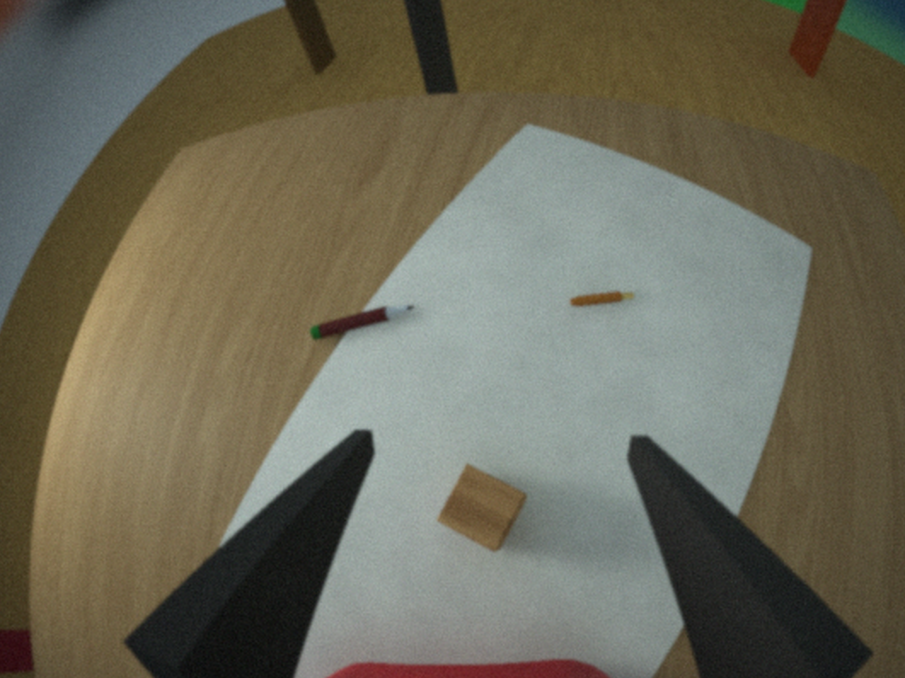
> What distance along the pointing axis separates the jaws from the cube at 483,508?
Estimated 7.8 cm.
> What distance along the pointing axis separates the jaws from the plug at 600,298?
Estimated 19.9 cm.
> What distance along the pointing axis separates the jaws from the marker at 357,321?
Estimated 20.0 cm.
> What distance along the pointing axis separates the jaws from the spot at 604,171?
Estimated 30.7 cm.
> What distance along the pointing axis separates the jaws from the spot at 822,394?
Estimated 14.3 cm.
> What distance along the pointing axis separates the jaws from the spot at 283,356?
Estimated 20.1 cm.
